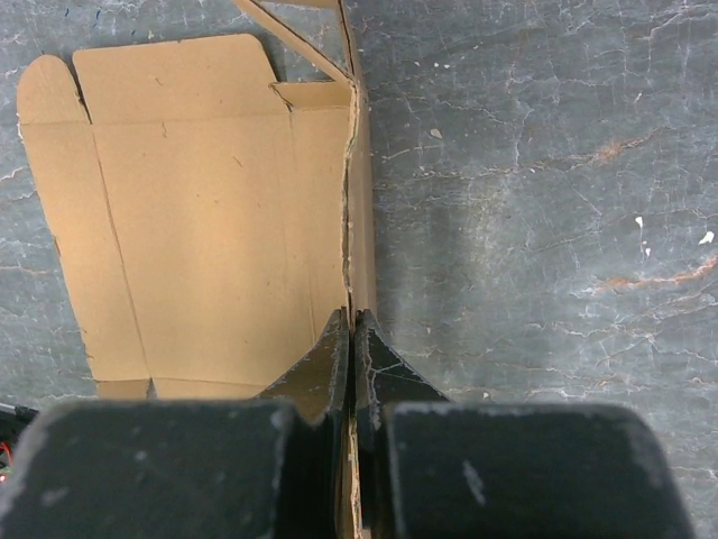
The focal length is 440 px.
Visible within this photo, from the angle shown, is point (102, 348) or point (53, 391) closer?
point (102, 348)

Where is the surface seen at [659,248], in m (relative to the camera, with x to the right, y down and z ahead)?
(0.222, -0.016, 0.321)

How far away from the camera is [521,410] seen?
0.112 ft

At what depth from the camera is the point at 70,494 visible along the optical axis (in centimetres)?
3.0

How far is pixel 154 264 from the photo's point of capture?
1.329 feet

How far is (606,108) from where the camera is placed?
298 mm

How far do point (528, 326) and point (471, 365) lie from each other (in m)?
0.060

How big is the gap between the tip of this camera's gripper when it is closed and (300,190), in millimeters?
225

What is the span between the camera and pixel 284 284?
388 millimetres

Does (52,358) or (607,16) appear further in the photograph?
(52,358)

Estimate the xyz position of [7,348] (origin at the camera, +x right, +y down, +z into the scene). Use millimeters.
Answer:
(-392, 86, 483)

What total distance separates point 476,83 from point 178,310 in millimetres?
326

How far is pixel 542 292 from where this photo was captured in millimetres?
348

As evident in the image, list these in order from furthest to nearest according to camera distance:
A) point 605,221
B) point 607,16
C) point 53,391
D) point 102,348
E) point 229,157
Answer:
point 53,391, point 102,348, point 229,157, point 605,221, point 607,16

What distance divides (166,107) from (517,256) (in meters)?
0.306

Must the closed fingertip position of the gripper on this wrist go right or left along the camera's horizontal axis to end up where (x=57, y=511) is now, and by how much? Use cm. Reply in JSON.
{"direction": "left", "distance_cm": 1.9}

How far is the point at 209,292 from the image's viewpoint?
405 millimetres

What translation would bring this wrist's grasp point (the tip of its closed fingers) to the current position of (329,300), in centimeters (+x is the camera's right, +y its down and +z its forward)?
(-2.4, 0.9, 23.7)

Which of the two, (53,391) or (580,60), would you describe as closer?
(580,60)

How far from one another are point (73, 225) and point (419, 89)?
1.108 ft

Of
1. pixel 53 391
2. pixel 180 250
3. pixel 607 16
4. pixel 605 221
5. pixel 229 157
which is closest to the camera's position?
pixel 607 16

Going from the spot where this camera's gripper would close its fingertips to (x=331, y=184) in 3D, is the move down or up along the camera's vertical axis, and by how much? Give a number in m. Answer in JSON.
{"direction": "up", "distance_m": 0.085}

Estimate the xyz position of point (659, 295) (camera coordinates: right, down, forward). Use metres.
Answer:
(0.230, 0.019, 0.332)

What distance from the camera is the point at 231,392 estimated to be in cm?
44.4

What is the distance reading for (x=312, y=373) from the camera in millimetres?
91

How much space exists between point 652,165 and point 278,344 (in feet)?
1.097

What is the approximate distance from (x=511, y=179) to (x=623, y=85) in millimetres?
92
